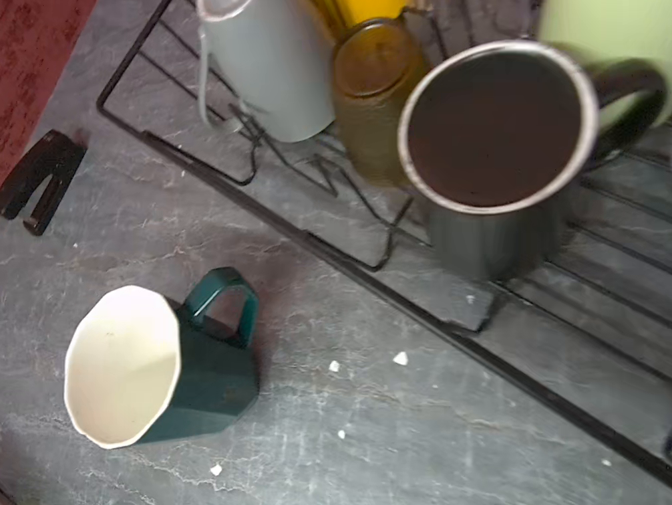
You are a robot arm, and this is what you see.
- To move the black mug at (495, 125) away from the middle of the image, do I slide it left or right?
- Right.
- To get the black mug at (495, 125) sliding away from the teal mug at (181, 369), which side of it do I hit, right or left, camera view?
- Left.
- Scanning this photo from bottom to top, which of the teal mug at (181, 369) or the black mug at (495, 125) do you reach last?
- The black mug.
